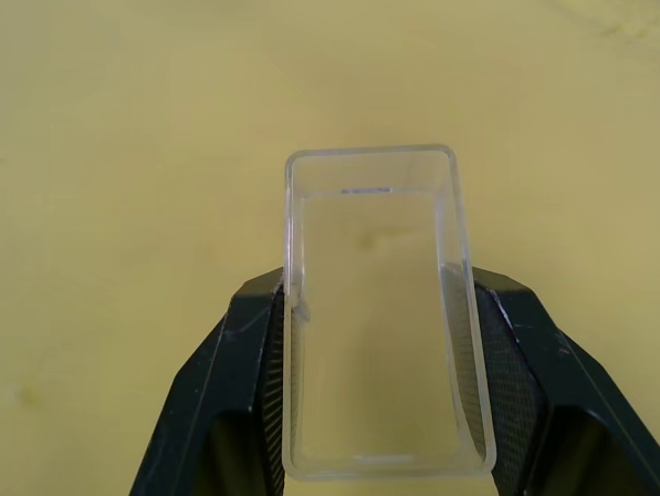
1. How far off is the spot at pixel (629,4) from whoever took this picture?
Roughly 18.1cm.
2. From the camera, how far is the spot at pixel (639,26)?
Roughly 17.6cm.
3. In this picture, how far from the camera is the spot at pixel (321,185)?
Roughly 10.8cm.
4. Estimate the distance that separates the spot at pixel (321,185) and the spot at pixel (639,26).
Roughly 16.5cm.
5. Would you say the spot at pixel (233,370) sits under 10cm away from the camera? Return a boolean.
True
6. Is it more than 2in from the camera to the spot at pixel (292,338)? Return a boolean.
True
